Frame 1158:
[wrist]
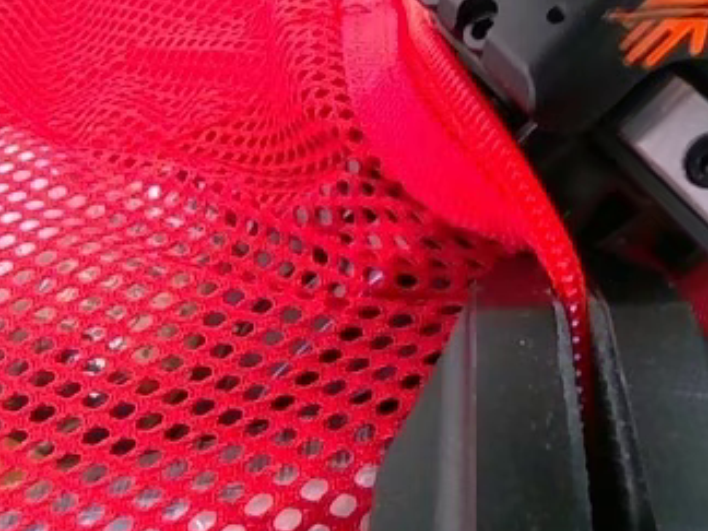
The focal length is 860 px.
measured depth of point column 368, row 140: 0.119 m.
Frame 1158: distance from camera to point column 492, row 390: 0.066 m.
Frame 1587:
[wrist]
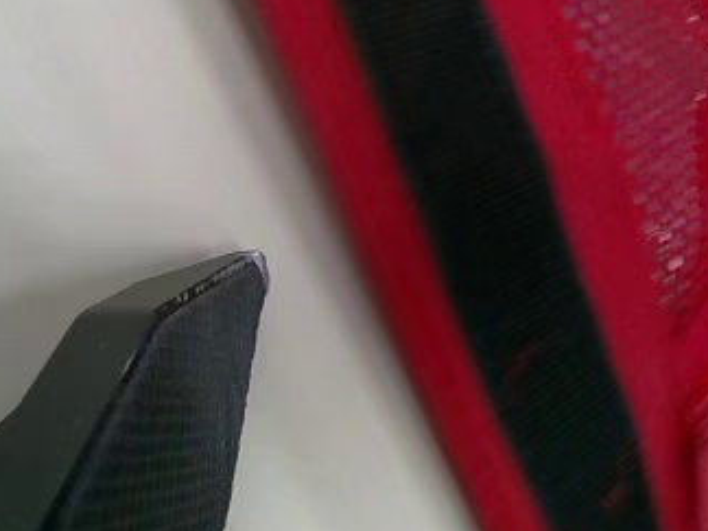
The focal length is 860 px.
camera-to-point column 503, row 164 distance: 0.115 m.
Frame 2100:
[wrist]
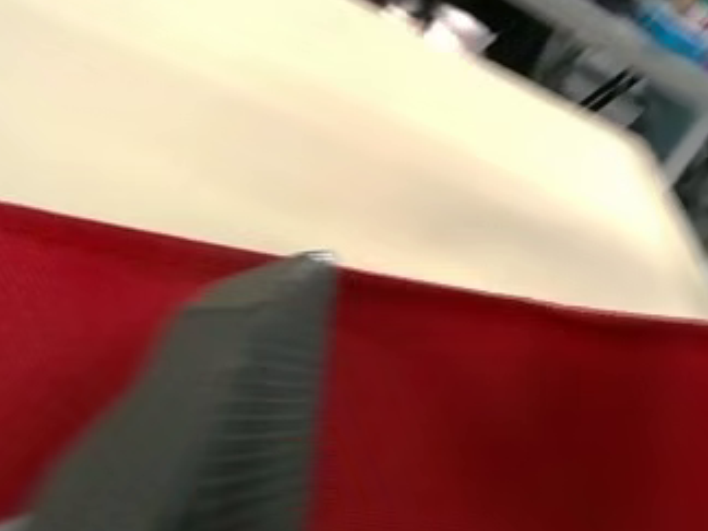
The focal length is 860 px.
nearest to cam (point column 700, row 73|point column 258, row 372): Point column 258, row 372.
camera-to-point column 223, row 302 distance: 0.087 m.
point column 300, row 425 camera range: 0.091 m.
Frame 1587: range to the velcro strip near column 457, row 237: 0.113 m.
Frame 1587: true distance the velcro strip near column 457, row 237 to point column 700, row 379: 0.063 m.
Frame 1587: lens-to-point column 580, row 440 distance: 0.122 m.
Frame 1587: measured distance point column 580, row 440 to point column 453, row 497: 0.021 m.
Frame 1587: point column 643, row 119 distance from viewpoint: 0.147 m.
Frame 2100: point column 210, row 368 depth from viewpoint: 0.076 m.
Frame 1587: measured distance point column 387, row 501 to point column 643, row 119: 0.082 m.
